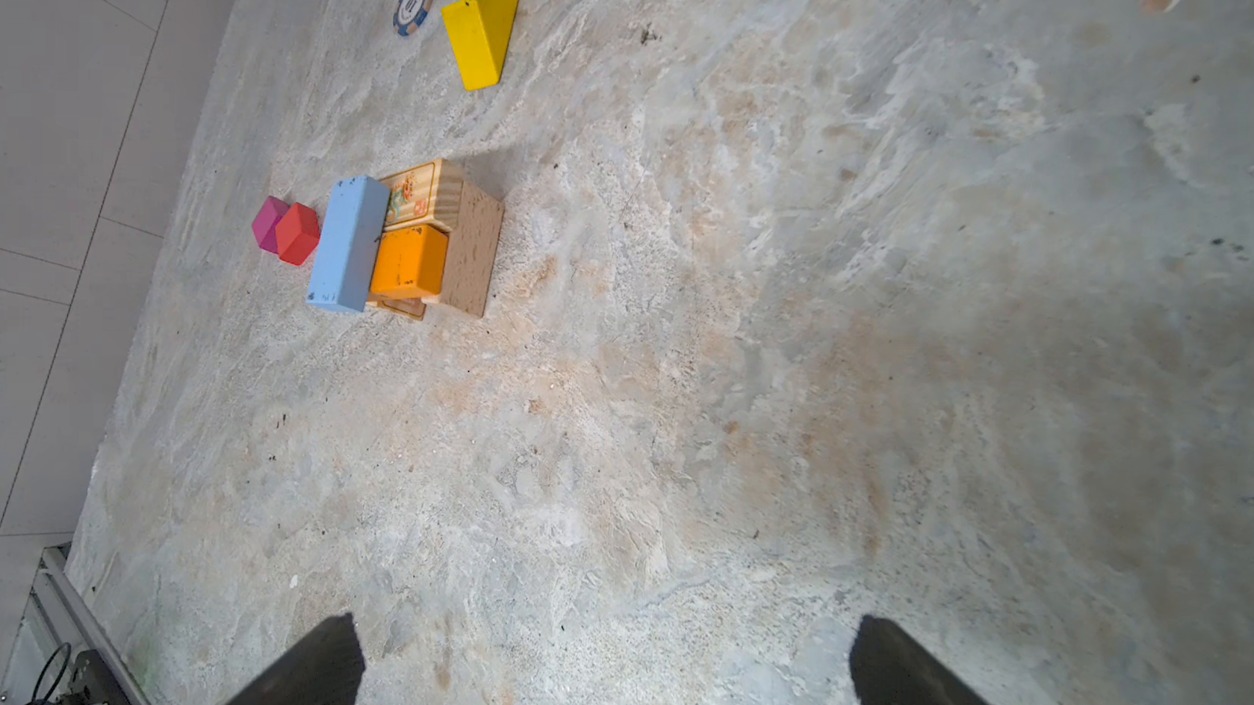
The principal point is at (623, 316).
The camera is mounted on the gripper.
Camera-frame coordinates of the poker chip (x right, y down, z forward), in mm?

(-137, -236, 362)

